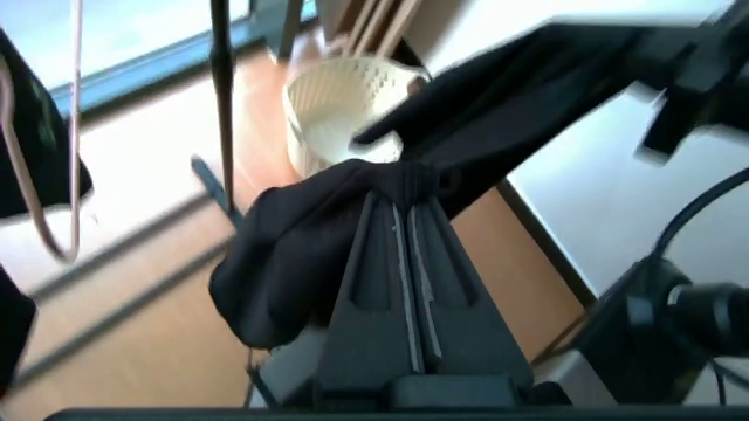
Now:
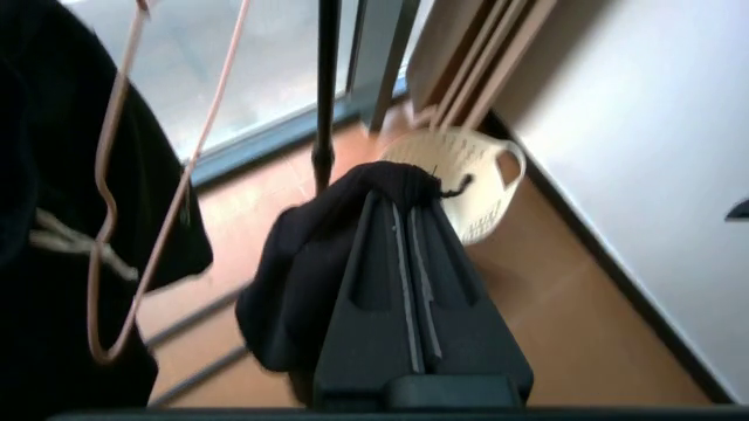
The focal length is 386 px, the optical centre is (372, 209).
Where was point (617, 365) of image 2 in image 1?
[511, 276]
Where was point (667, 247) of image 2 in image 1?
[554, 170]
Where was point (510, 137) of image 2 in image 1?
[422, 68]
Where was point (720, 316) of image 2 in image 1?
[589, 227]
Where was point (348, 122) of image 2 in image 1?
[253, 46]
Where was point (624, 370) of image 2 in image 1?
[516, 280]
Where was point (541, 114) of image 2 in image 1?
[450, 43]
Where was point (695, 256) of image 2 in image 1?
[575, 177]
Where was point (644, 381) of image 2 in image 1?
[531, 288]
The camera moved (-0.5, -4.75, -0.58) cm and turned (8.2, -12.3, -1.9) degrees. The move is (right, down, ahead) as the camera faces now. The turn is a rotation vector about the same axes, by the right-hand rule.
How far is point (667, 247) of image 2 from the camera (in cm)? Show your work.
In image 1: (554, 170)
Lens distortion: small
Without the rotation = (554, 170) rotated by (-8.2, 12.3, 1.9) degrees = (668, 232)
Disparity in y = 232 - 247 = -15 px
Pixels from centre = 232 - 209 = 23 px
Depth = (focal length * move down - pixels from centre * move ahead) / disparity = (386 * (-4.75) - 23 * (-0.58)) / (-15) = (-1833.5 - (-13.34)) / (-15) = -1820.16 / (-15) = 121.3 cm
